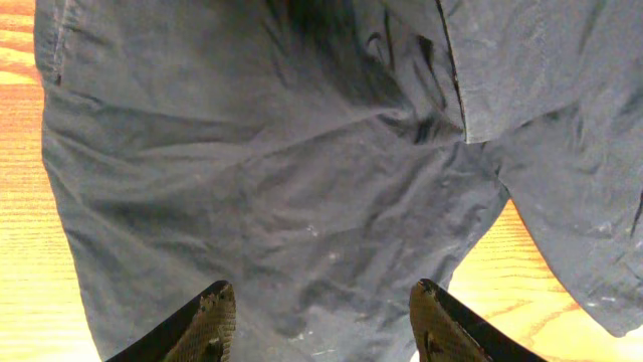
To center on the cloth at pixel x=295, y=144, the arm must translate left.
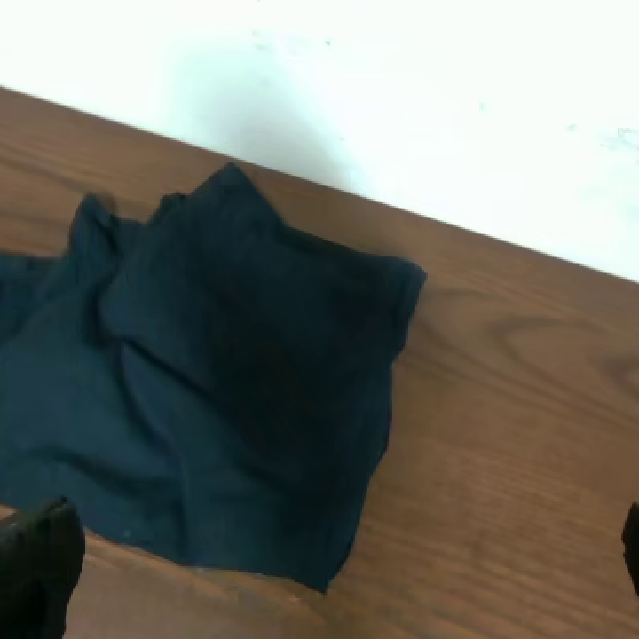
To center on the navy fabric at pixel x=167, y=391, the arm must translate left.
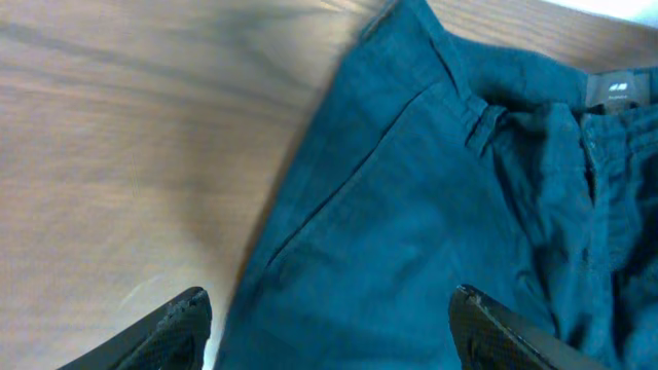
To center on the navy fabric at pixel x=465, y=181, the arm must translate right.
